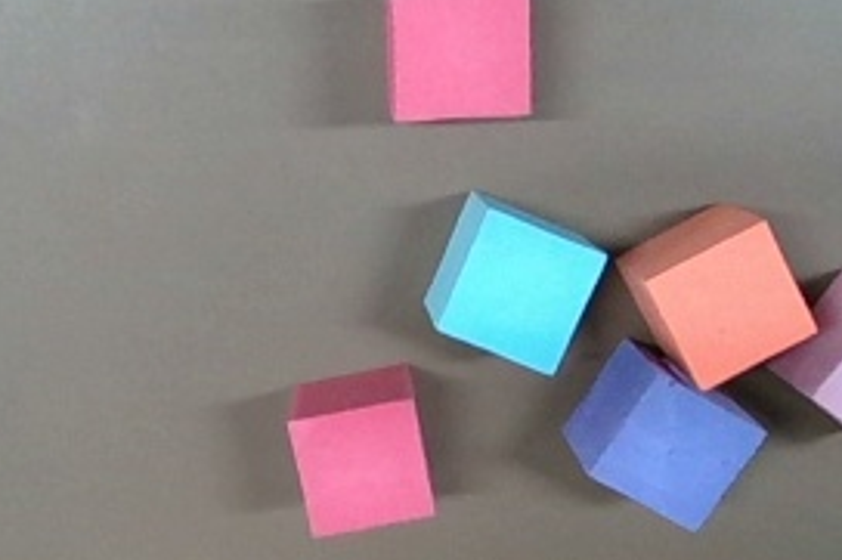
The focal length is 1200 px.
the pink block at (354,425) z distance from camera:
558 millimeters
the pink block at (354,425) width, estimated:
59 millimeters
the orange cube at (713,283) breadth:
67 millimeters
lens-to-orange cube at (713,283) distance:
542 millimeters
